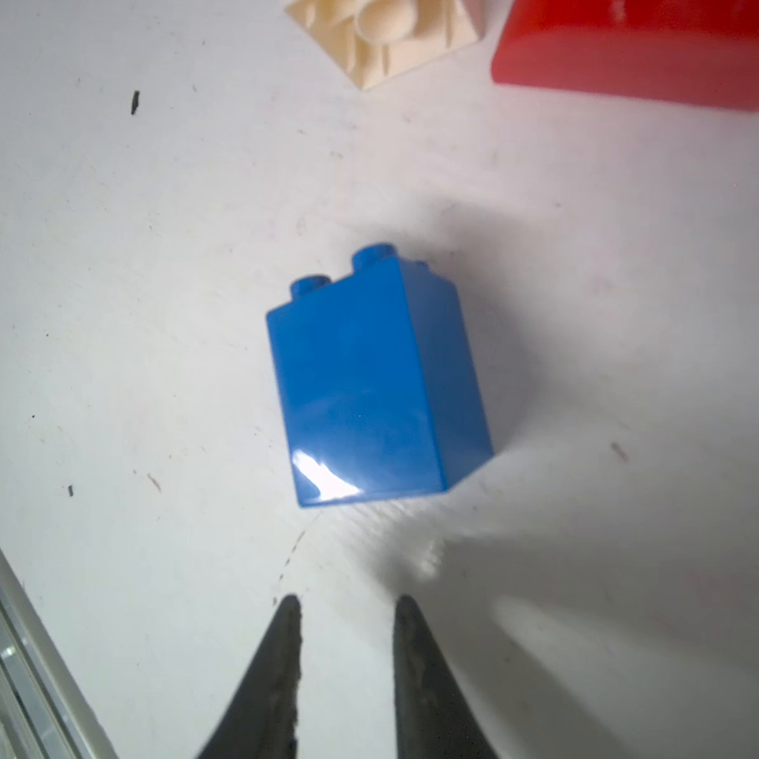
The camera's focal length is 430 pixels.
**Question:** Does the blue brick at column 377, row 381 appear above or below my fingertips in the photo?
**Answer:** above

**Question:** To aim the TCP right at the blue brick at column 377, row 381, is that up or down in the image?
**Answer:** up

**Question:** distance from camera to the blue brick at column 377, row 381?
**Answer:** approximately 7.7 cm

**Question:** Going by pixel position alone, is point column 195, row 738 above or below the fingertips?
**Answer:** below

